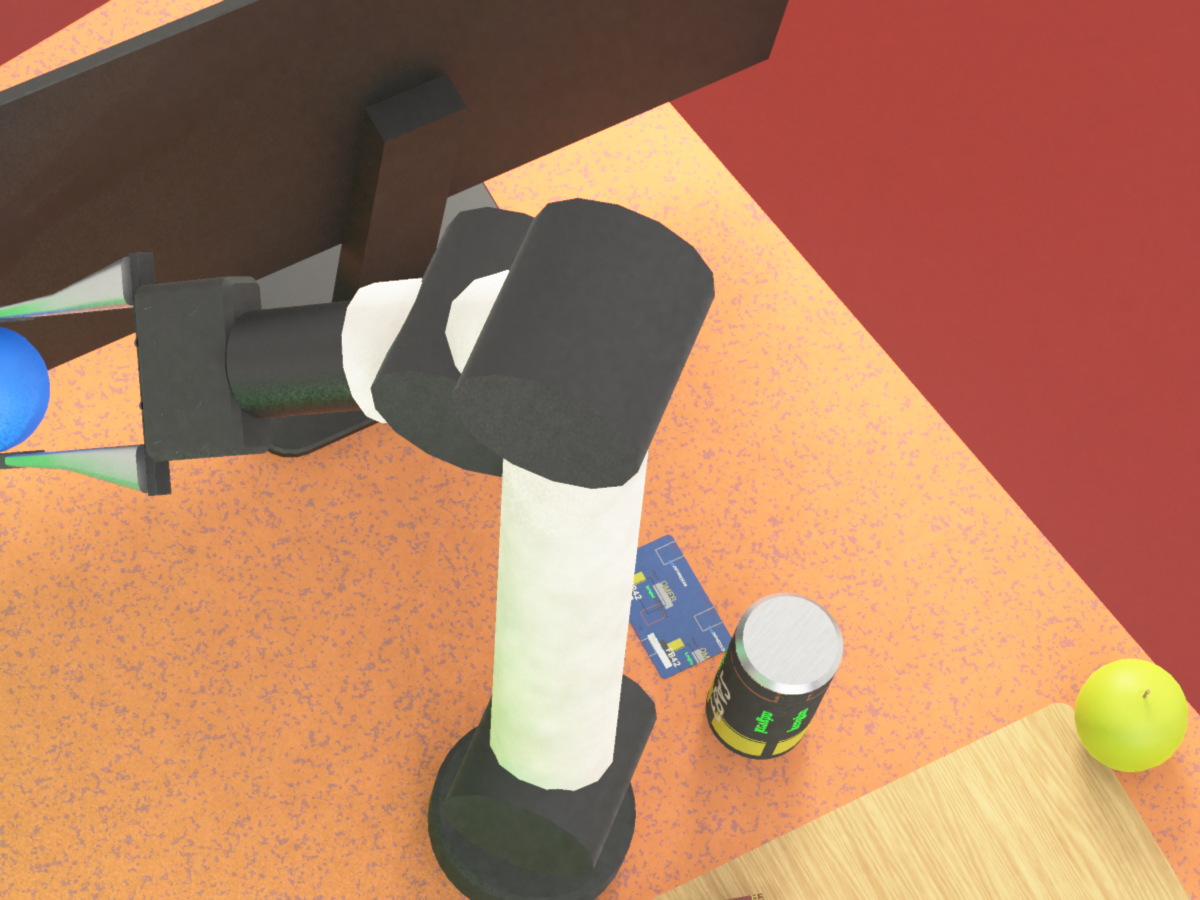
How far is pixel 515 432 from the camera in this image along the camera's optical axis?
6.469 ft

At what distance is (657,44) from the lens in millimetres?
2566

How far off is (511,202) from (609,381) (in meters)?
0.81

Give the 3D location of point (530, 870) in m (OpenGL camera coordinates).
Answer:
(-0.041, -0.251, -2.463)

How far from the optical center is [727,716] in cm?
254.8

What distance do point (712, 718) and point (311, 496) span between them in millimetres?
292

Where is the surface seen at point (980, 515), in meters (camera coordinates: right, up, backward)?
(0.247, -0.042, -2.679)

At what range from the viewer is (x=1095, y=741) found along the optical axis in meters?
2.58

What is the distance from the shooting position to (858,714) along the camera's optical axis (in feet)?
8.56

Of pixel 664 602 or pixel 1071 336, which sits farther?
pixel 1071 336

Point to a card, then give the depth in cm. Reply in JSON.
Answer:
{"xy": [673, 610], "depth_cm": 262.0}

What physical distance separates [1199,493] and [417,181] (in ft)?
4.25

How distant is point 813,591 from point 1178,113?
1252 mm

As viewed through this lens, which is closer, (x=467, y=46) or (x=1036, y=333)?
(x=467, y=46)

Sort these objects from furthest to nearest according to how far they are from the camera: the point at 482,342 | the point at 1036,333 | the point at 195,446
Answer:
the point at 1036,333 → the point at 195,446 → the point at 482,342

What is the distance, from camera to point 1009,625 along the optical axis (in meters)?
2.65

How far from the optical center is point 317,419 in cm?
263.2

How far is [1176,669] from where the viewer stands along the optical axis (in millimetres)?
3529
